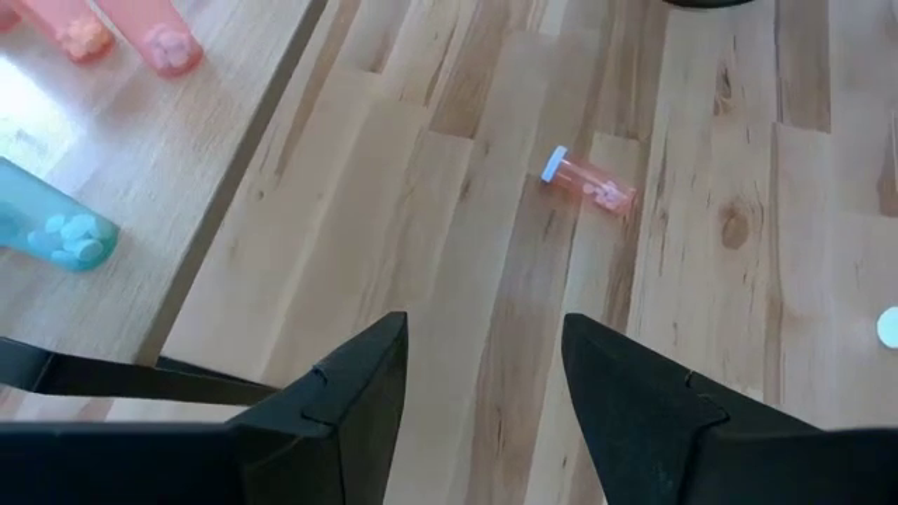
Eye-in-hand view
In image coordinates where x increases rightward, what sign, negative or positive, does the horizontal displacement from the blue bottle near x=51, y=229 to the pink bottle near x=575, y=174 have?
positive
If I widen the canvas only on the side opposite where the pink bottle near x=575, y=174 lies relative to the gripper, do I extend the right or left edge?
left
